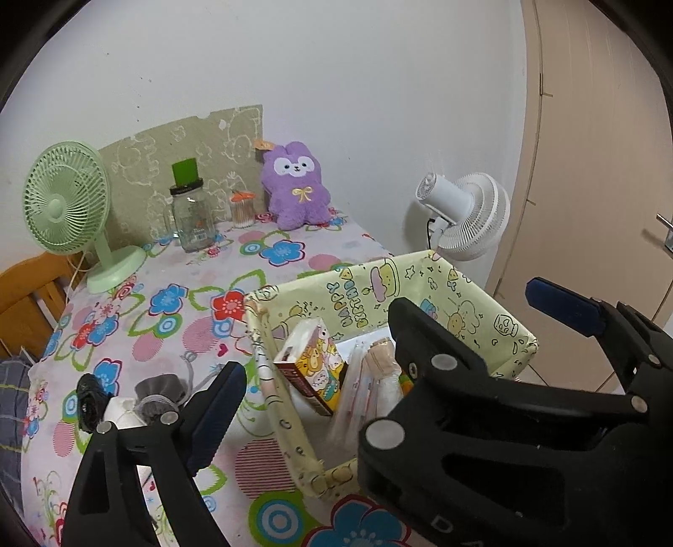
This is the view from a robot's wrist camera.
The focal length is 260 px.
The box located at column 425, row 290 is it farther from camera than the tissue pack located at column 313, row 366?
A. No
B. Yes
B.
The spot at column 202, row 274 is it farther from camera than the beige roll located at column 381, row 366?
A. Yes
B. No
A.
The spot at column 346, row 110 is it farther from camera than the grey drawstring pouch located at column 162, row 394?
A. No
B. Yes
B.
The spot at column 298, row 212 is it farther from camera than the spot at column 526, row 374?
A. Yes
B. No
B.
The spot at column 451, row 288 is it farther from camera than the spot at column 222, row 196?
A. No
B. Yes
A.
Any idea how far the grey drawstring pouch located at column 162, row 394 is from the beige roll located at column 381, row 366?
A. 13.5 centimeters
B. 20.7 centimeters
B.
